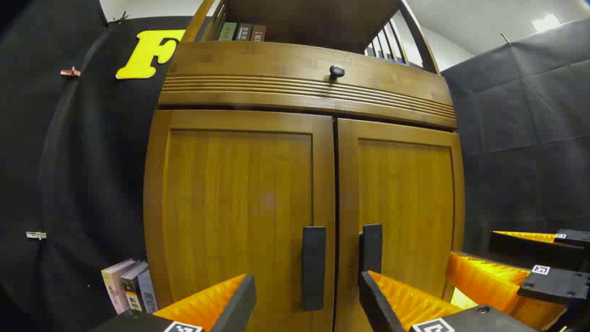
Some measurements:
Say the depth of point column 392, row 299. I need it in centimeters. 9.2 cm
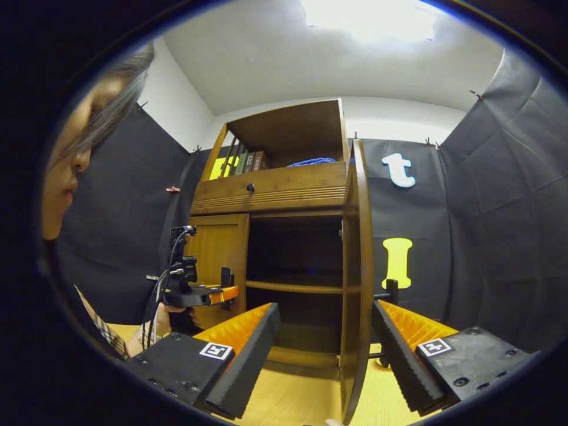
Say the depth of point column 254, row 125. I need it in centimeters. 86.6 cm
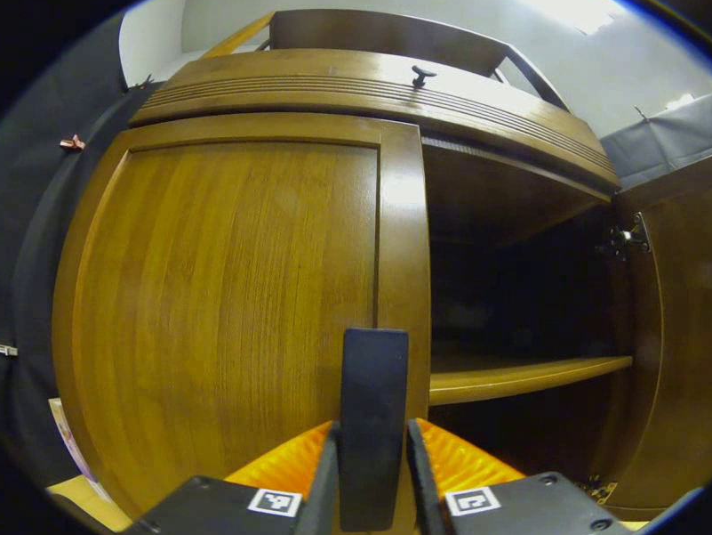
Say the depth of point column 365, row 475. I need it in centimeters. 9.8 cm
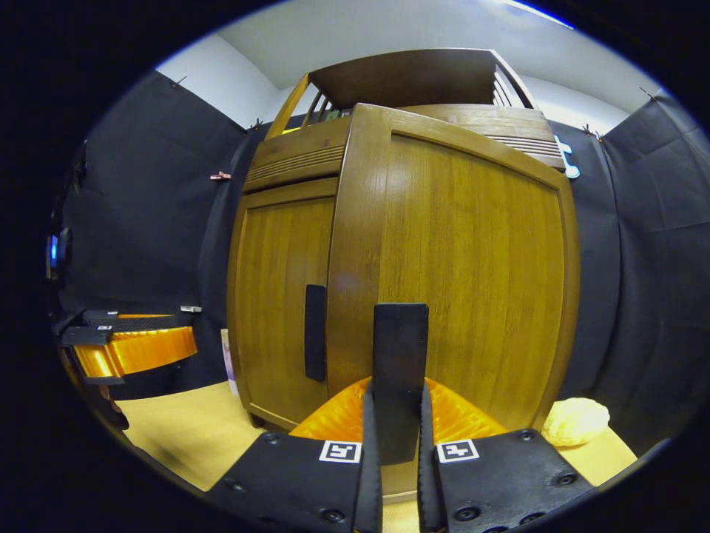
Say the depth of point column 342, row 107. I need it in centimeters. 70.8 cm
